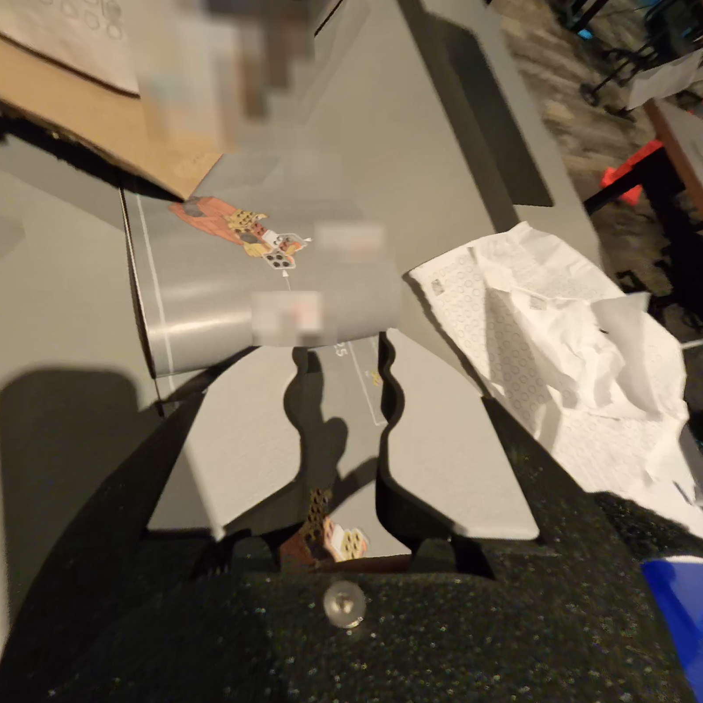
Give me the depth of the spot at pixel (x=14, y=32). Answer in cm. About 17.2 centimeters.
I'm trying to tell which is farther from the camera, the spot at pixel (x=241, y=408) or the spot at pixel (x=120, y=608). The spot at pixel (x=241, y=408).
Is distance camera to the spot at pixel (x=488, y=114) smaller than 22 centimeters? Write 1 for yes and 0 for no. 0
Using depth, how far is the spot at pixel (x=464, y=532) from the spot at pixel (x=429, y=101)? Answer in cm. About 40.9 centimeters.
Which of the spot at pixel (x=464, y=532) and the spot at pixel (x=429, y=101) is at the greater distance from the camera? The spot at pixel (x=429, y=101).
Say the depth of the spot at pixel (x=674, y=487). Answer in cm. About 33.3 centimeters.
